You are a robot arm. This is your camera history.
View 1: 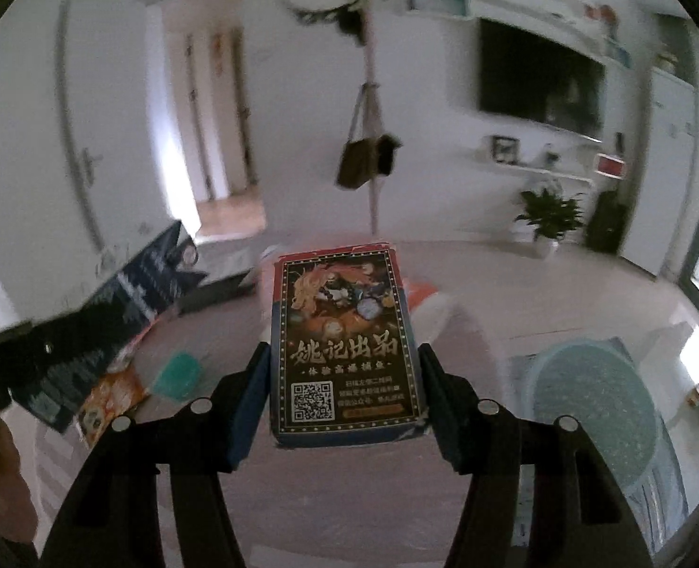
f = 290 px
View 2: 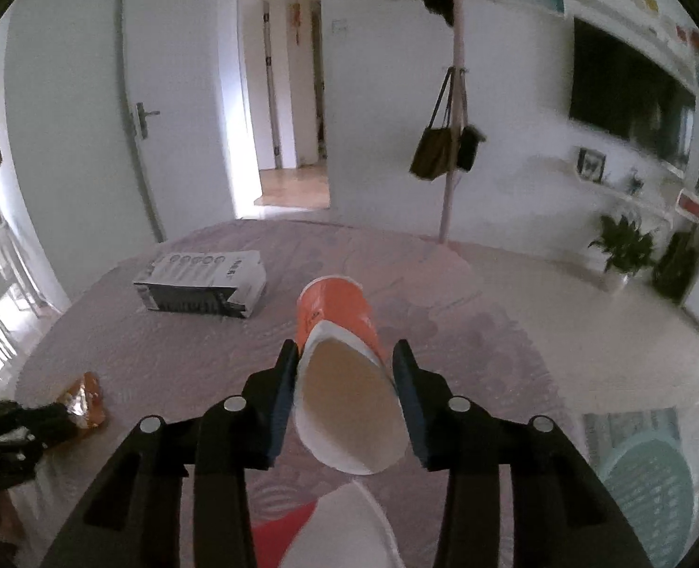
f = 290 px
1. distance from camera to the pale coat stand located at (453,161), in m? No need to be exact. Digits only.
1.2
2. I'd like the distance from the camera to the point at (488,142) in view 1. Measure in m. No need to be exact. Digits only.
1.4
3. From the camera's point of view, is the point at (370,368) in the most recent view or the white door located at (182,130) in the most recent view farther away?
white door located at (182,130) in the most recent view
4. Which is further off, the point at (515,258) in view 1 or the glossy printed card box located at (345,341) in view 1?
point at (515,258) in view 1
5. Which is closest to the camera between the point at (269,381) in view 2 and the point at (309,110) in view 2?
point at (269,381) in view 2
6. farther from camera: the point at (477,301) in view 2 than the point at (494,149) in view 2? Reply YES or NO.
NO
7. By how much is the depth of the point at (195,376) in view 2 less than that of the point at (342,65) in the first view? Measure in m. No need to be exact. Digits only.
1.0
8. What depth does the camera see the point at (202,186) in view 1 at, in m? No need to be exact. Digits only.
2.7
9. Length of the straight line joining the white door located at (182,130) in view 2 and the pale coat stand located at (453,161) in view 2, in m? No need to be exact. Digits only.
1.4
